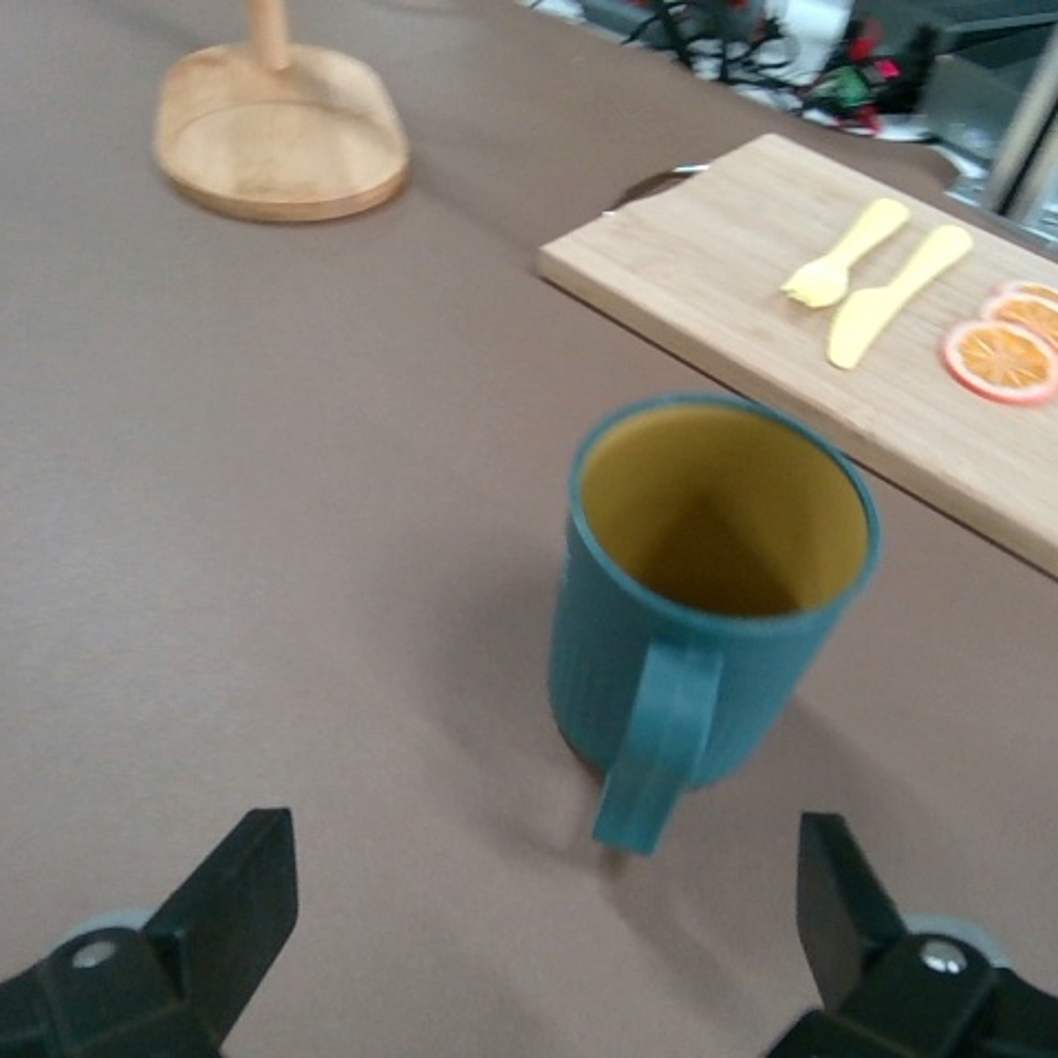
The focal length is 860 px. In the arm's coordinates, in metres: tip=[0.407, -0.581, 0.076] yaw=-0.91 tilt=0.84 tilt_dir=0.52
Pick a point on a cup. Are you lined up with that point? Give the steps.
Cup: at (721, 527)
Spot straight below the gripper: (518, 984)
Gap right in the picture ≈ 0.053 m
Gap up in the picture ≈ 0.115 m
Picture right, in the arm's axes = (cos(yaw), sin(yaw)) = (cos(-0.91), sin(-0.91)) = (0.614, -0.790)
Picture up, in the arm's axes = (-sin(yaw), cos(yaw)) = (0.790, 0.614)
Move = gap right × picture right + gap up × picture up = 0.053 × (0.614, -0.790) + 0.115 × (0.790, 0.614) = (0.123, 0.029) m
New position = tip + move = (0.407, -0.581) + (0.123, 0.029) = (0.530, -0.552) m
Distance to move = √(0.123² + 0.029²) = 0.126 m
Lined up (within 0.02 m)? 0.126 ≥ 0.02, so no
